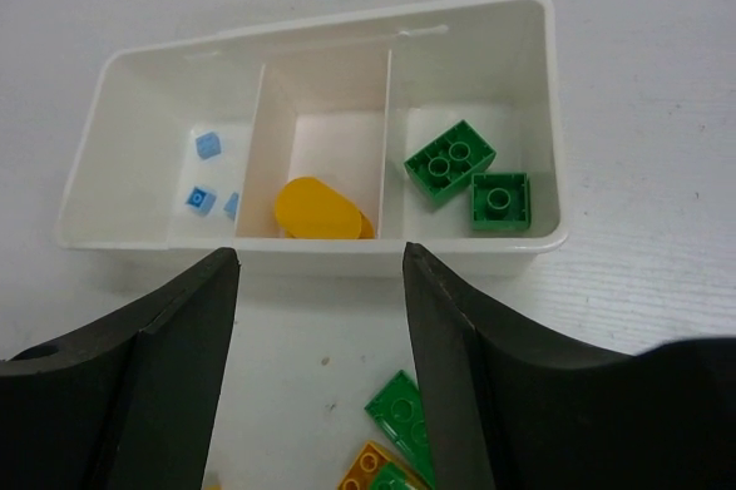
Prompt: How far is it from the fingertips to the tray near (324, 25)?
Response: 18.6cm.

